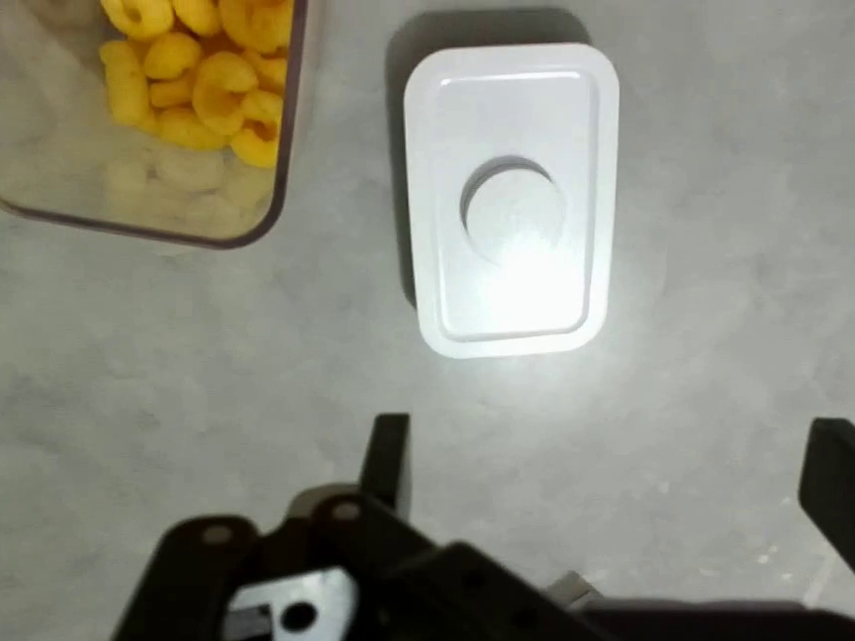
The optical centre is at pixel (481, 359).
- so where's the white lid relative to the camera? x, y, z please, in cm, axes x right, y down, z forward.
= 1.6, -13.0, 38.0
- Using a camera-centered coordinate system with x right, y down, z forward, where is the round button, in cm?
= 1.9, -8.3, 40.3
